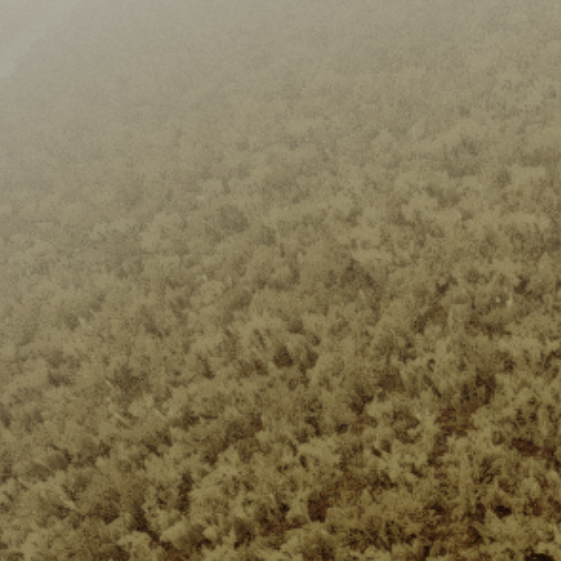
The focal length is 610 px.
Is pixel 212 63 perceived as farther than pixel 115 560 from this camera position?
Yes

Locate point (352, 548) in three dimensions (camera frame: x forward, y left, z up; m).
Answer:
(5.50, -0.70, -2.60)

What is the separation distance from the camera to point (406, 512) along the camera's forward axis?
5.24 meters

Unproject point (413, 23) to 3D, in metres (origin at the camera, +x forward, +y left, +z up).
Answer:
(18.06, -3.71, 6.77)

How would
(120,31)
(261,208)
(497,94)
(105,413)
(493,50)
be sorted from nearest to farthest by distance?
(105,413) < (261,208) < (497,94) < (493,50) < (120,31)

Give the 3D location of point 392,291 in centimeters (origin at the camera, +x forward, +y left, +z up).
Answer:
(834, -155, -20)

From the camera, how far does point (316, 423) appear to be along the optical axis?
713 cm

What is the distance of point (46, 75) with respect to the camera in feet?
104

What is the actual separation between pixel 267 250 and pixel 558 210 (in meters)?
4.44

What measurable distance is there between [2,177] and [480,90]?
14.1 metres

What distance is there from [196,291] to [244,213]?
87.2 inches

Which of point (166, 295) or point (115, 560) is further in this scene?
point (166, 295)

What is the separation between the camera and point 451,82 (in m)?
14.0

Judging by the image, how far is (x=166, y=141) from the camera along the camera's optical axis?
1684 cm

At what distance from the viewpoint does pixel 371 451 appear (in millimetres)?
6391

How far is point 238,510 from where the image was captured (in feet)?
19.3

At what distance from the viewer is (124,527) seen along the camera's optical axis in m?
6.40

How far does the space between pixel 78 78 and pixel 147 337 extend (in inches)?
885

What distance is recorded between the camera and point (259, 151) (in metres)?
15.1

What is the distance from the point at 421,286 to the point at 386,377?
151 centimetres

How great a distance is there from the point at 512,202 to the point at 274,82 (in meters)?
11.3

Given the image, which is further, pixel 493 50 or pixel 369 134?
pixel 493 50

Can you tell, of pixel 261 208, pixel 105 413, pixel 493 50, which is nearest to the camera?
pixel 105 413
